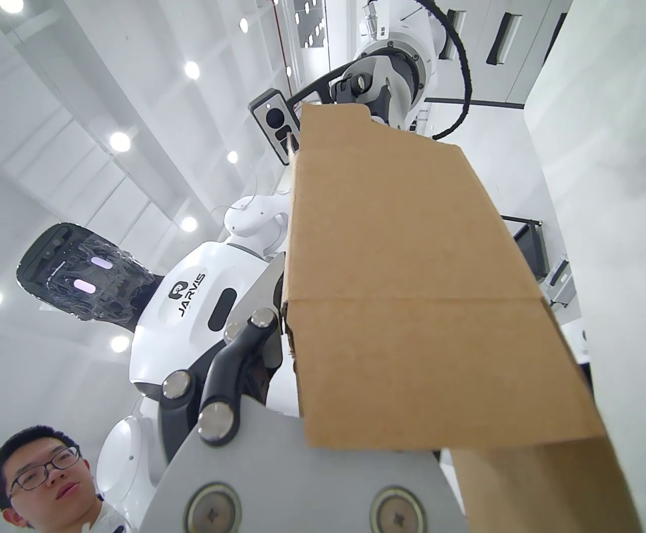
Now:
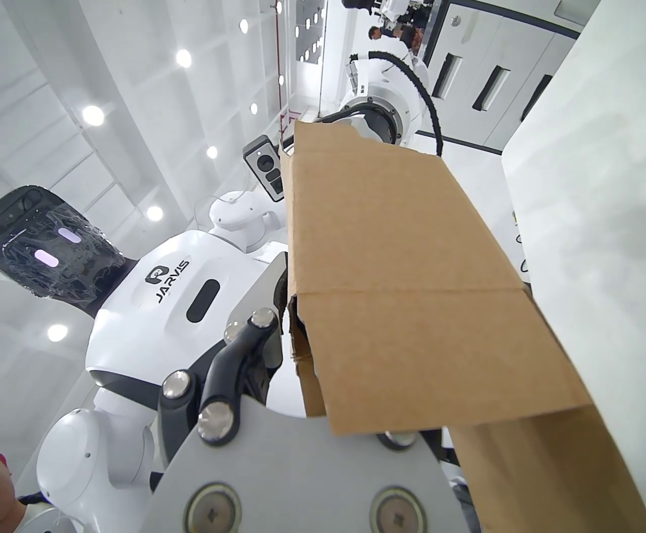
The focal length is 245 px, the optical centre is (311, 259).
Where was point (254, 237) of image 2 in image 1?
[269, 240]
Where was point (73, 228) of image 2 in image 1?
[104, 255]
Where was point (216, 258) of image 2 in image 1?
[230, 267]
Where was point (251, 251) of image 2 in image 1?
[267, 253]
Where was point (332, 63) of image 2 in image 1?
[338, 42]
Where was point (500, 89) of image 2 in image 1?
[515, 36]
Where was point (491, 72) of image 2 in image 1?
[500, 20]
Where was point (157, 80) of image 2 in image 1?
[171, 96]
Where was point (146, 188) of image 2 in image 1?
[178, 201]
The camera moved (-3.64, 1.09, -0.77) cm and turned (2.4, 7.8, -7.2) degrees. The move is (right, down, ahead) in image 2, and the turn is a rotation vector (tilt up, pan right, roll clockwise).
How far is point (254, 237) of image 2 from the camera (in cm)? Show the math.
Match in image 1: (269, 240)
Lens distortion: small
Corrected for the turn = (269, 240) rotated by (-2.4, -7.8, 7.2) degrees = (236, 242)
Shift in x = 236 − 254 = -18 px
Pixels from centre = 236 − 311 = -75 px
Depth = (focal length × move right − pixels from centre × move ahead) / shift = (245 × (-3.64) − (-75) × (-0.77)) / (-18) = (-891.8 − 57.75) / (-18) = -949.55 / (-18) = 52.8 cm
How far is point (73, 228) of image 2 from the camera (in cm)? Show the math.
Match in image 1: (104, 255)
Lens distortion: too large to triangulate
Depth by eye ≈ 39.1 cm
